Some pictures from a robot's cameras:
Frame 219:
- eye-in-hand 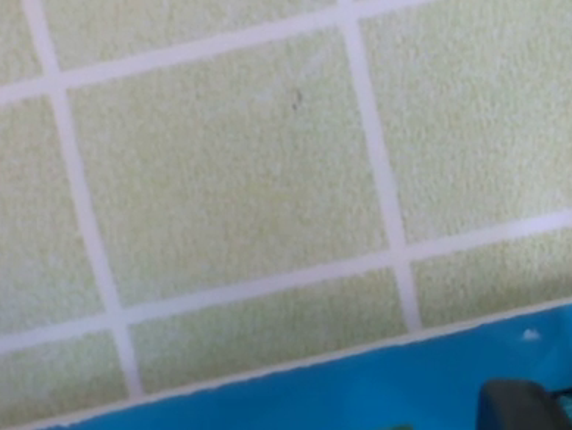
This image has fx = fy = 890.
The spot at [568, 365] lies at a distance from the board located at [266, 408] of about 1.8 in.
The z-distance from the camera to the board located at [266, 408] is 5.4 in.
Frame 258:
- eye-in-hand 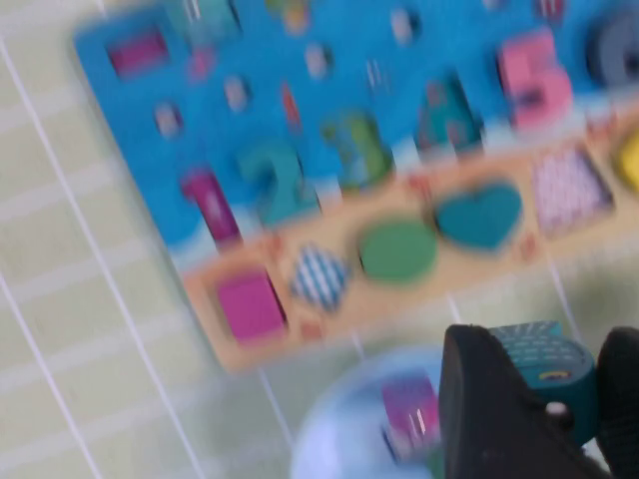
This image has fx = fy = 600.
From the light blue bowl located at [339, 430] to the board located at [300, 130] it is 5.2 in.
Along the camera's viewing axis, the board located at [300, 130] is 10.0 in out.
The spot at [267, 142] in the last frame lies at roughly 10.1 in from the camera.
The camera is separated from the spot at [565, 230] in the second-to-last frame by 5.5 in.
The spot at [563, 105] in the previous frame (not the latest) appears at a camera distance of 5.4 in.
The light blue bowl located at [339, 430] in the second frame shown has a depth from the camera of 10.6 in.
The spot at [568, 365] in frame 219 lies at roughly 5.3 in from the camera.
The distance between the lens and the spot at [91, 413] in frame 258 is 10.9 in.
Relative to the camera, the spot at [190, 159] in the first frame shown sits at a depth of 5.5 in.
